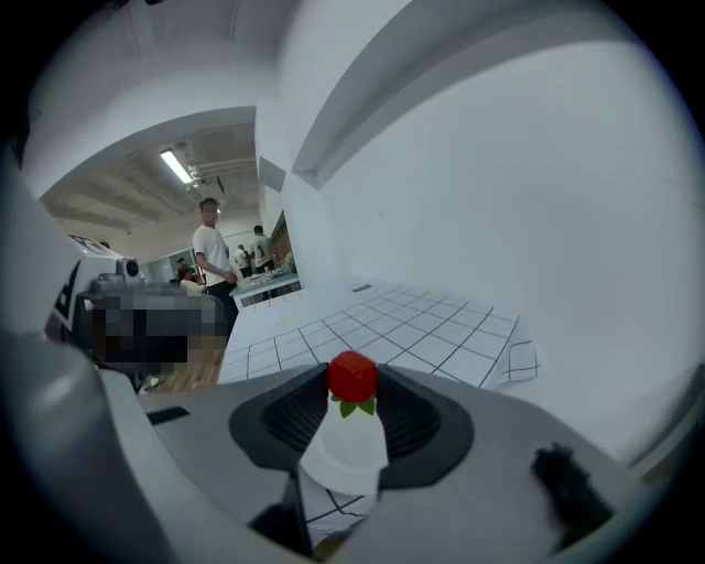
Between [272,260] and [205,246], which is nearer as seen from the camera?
[205,246]

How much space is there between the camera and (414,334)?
324mm

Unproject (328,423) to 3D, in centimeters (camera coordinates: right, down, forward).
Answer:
(-3.2, 17.4, 16.5)

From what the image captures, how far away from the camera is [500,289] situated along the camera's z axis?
0.33m

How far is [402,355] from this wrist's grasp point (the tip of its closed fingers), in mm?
205

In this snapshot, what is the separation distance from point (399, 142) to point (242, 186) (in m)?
5.30

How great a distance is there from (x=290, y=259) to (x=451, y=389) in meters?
2.50

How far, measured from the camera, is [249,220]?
514.1 centimetres

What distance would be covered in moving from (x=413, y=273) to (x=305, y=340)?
0.41 meters

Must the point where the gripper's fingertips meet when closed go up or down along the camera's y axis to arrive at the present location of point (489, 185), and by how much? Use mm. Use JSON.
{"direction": "up", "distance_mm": 267}

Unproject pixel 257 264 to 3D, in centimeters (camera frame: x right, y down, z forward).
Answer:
(-209.5, -35.7, 324.8)

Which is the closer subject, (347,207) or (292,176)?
(347,207)

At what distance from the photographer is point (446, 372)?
21.3cm

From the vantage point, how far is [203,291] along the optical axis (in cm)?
227.3

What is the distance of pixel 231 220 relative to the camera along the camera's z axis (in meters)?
4.83

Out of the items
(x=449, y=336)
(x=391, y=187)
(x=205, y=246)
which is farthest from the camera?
(x=205, y=246)

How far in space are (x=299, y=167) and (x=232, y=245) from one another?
225.93 inches

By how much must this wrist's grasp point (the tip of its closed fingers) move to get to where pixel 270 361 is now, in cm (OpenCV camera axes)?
(-17.0, 11.6, 19.9)

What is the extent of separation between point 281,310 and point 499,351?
649mm

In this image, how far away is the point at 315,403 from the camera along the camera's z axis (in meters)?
0.08

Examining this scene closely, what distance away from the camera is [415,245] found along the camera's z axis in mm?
521

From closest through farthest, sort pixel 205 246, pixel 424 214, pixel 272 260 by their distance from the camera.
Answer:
pixel 424 214 < pixel 205 246 < pixel 272 260

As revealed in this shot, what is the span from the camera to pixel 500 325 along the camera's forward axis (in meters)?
0.28

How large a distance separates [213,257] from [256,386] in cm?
192.2

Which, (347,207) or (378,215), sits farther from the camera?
(347,207)

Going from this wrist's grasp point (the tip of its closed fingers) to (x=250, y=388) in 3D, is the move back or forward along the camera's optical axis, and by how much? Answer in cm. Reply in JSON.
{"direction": "back", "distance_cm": 4.6}

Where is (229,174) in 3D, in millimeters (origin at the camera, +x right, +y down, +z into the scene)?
(-2989, -2559, 2988)
